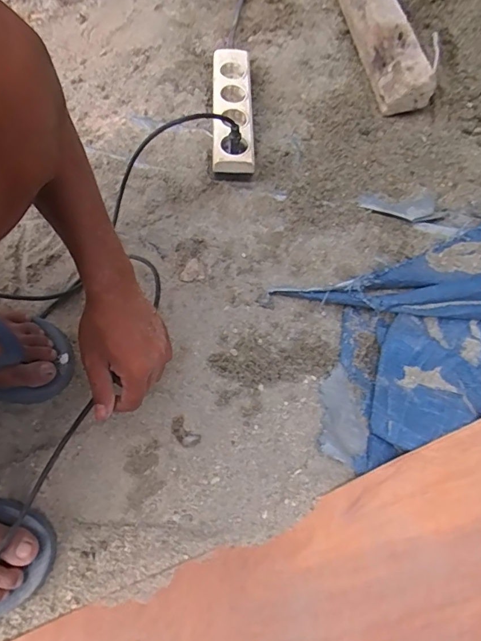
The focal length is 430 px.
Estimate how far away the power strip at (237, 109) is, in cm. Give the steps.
Endpoints: (234, 48), (234, 175)
True span ≈ 19.4 cm
Span in pixels = 175 - 48 = 127 px
Depth = focal length · true span / span in pixels = 430 · 19.4 / 127 = 65.7 cm
